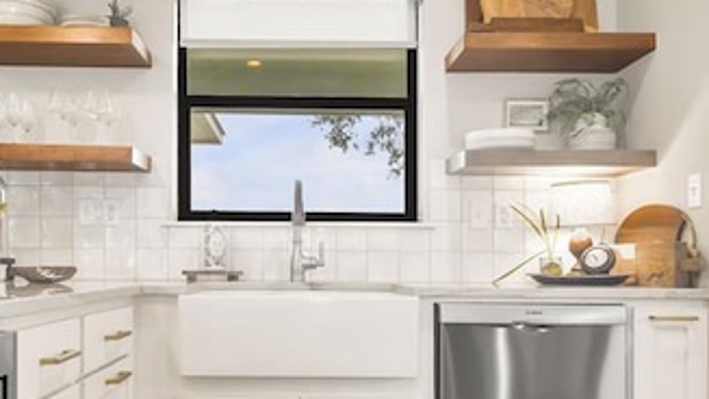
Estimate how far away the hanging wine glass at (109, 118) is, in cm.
277.2
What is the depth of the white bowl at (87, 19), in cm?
270.1
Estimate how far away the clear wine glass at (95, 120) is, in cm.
272.8
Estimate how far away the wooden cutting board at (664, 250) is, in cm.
237.5
